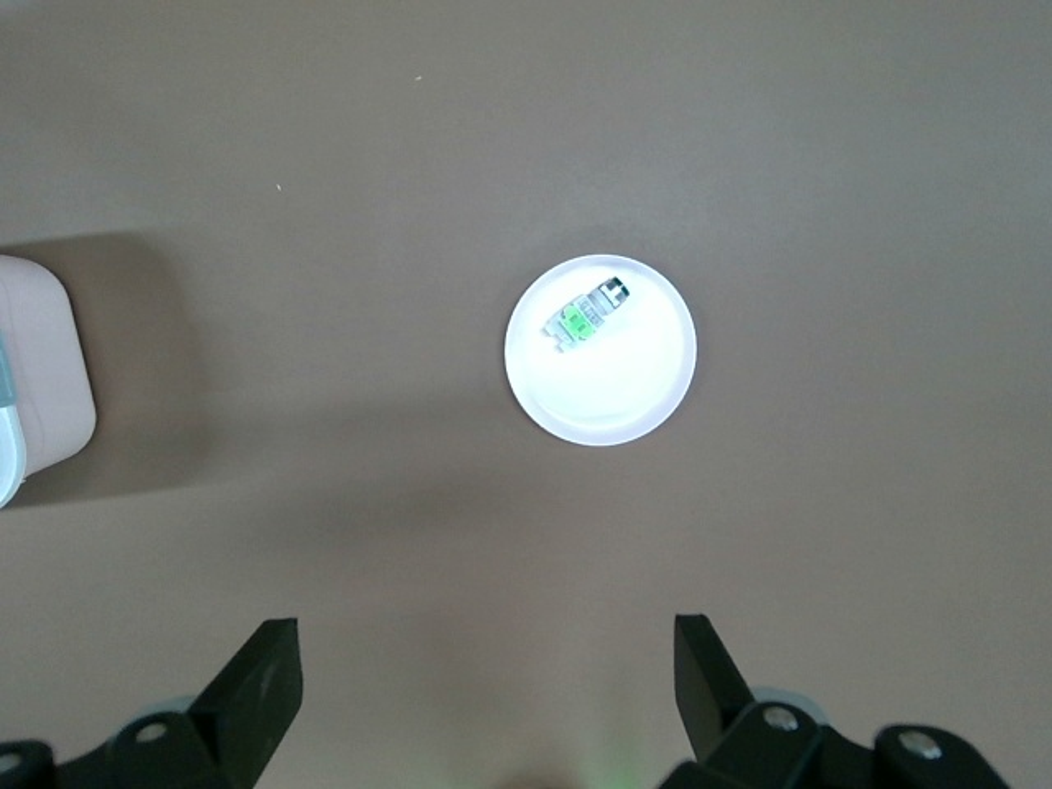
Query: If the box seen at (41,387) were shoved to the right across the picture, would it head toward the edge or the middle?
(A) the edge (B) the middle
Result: B
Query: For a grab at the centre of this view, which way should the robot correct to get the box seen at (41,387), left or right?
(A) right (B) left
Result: B
